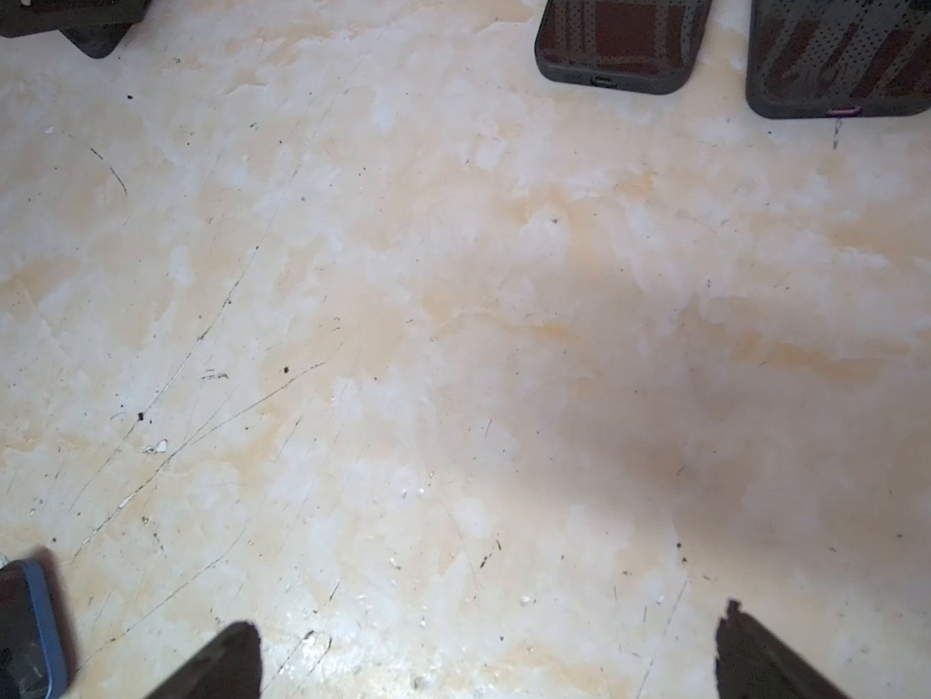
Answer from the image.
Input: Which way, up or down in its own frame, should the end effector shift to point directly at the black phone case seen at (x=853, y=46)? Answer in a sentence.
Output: Move up.
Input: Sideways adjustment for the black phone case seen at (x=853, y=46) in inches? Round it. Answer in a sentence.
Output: It's 6 inches right.
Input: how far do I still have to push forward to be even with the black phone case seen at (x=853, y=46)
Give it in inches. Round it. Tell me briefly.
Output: 7 inches ahead.
